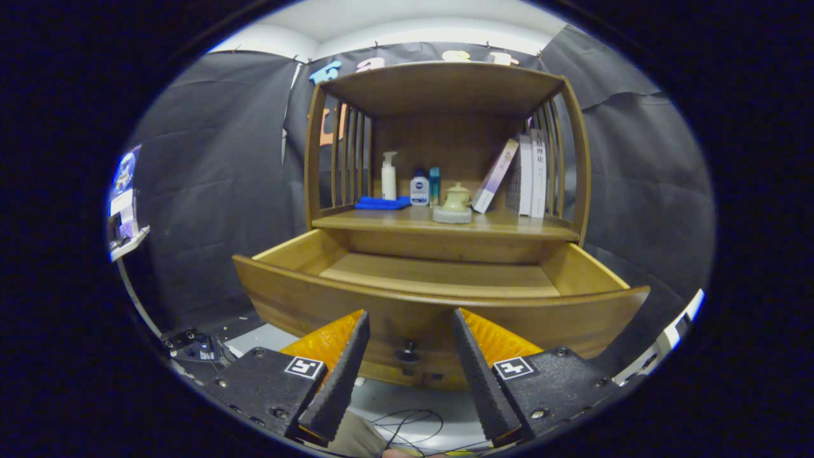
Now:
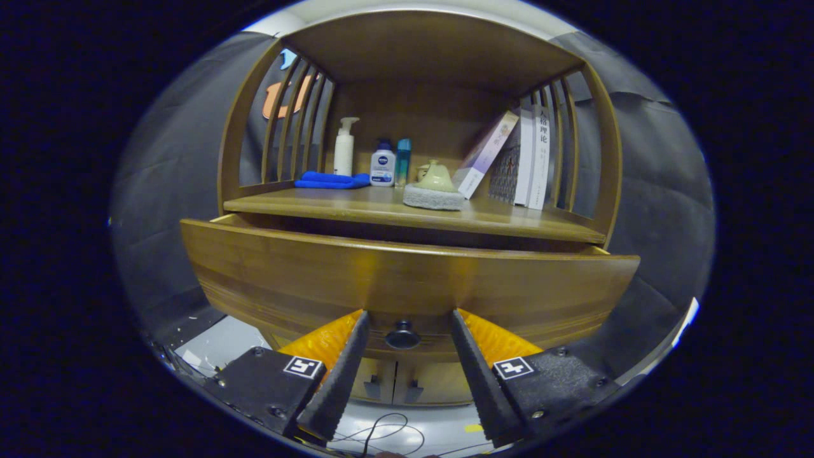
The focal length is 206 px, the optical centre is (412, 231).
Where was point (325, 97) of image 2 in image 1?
[367, 131]
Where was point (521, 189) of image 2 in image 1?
[524, 202]
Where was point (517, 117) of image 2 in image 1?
[518, 143]
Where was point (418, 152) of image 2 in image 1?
[446, 177]
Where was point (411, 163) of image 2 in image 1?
[441, 187]
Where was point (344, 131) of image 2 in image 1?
[387, 163]
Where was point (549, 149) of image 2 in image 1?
[545, 167]
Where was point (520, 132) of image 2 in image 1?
[520, 156]
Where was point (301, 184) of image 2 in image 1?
[360, 207]
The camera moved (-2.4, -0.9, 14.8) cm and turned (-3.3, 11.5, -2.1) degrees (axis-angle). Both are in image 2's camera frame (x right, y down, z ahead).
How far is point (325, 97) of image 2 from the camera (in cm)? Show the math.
Same point in image 1: (367, 131)
Lens distortion: too large to triangulate
Depth by eye ~ 41.3 cm
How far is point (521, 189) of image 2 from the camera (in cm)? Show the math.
Same point in image 1: (524, 202)
Lens distortion: too large to triangulate
Depth by eye ~ 35.3 cm
